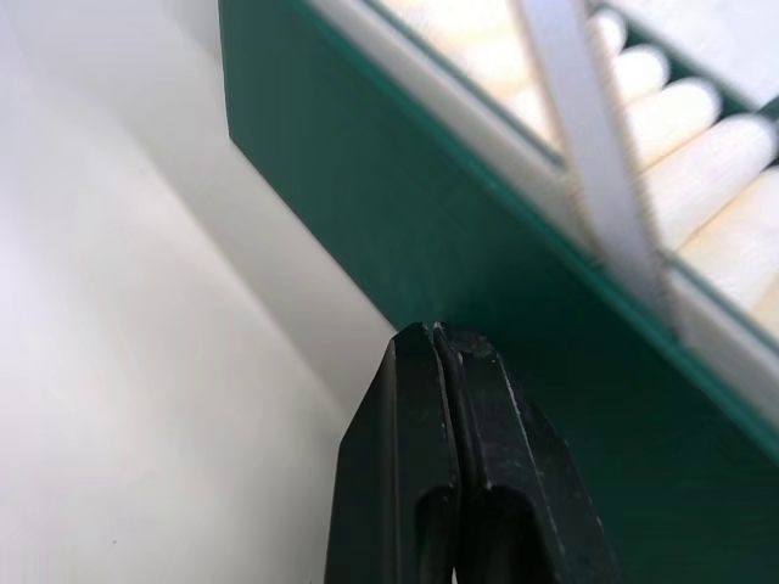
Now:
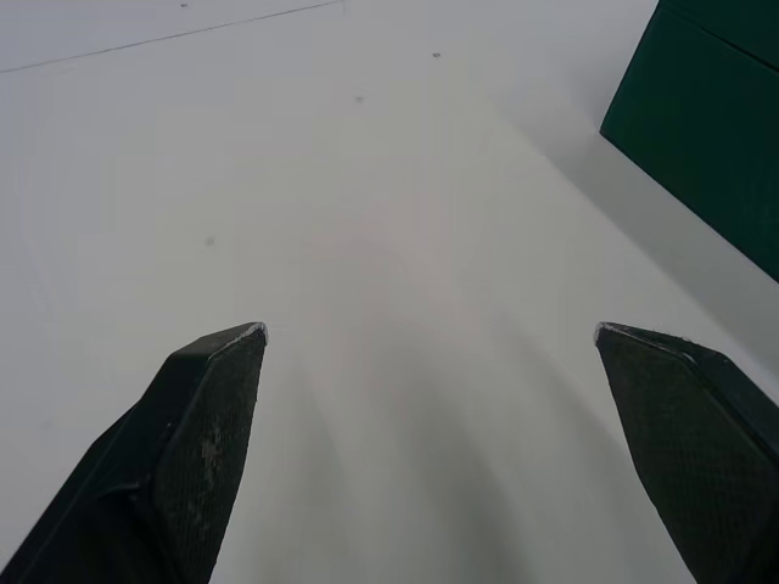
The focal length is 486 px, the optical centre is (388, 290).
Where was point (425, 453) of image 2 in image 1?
out of view
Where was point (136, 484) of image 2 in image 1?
on the gripper
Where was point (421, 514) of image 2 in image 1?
out of view
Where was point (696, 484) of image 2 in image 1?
on the gripper
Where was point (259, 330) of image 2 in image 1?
on the gripper
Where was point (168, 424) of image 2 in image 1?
on the gripper
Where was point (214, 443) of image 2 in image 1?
on the gripper
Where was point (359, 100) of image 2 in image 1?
out of view
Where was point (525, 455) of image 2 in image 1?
out of view
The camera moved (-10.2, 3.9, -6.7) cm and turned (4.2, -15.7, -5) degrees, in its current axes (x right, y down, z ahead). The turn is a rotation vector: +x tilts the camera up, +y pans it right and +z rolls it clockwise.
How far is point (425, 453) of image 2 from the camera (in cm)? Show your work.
Same point in image 1: out of view, so can't triangulate
Estimated depth ≈ 13.0 cm
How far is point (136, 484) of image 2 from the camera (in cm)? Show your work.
Same point in image 1: it moves with the camera, so can't triangulate
Estimated depth ≈ 5.4 cm
